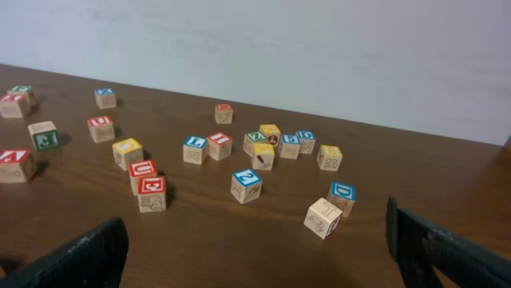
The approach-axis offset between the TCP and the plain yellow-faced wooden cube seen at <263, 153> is 11.1 inches.
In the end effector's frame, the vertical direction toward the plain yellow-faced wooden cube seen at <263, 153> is down.
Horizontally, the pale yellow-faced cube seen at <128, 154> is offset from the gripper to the left.
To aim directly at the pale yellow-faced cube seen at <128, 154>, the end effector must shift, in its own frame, down.
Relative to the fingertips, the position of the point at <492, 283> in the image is lower.
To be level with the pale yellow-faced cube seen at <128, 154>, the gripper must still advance 9.6 inches.
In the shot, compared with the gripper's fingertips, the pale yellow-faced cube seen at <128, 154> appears higher.
